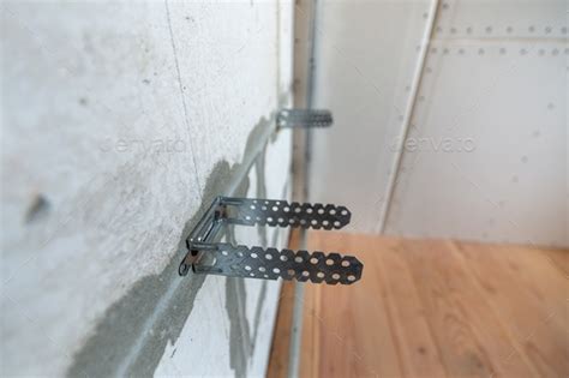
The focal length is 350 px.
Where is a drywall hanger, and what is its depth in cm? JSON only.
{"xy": [268, 257], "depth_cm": 22.7}
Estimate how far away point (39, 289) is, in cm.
12.0
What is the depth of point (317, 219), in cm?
30.4
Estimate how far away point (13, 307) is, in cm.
11.4
